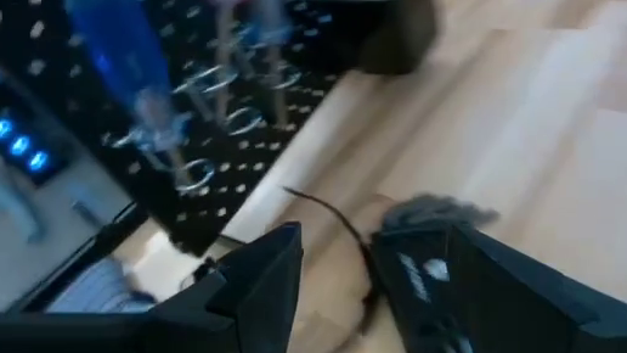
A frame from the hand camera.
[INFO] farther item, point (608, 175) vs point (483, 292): Point (608, 175)
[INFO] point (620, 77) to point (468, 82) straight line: 11.7 cm
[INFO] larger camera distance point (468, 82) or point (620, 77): Point (468, 82)
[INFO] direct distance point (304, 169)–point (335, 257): 10.8 cm
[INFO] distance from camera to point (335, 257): 28.0 cm
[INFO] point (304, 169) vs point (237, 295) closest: Point (237, 295)
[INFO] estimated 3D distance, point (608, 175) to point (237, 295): 27.0 cm
